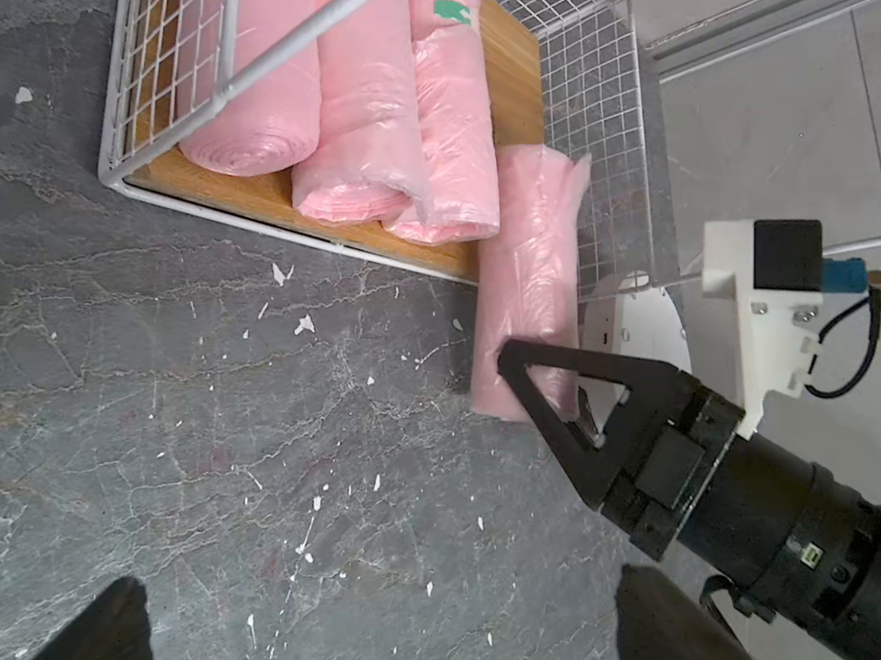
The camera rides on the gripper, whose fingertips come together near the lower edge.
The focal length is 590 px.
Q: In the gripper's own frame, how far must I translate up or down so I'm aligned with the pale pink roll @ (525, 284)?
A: Down 1.9 inches.
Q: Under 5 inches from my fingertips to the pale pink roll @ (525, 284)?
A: No.
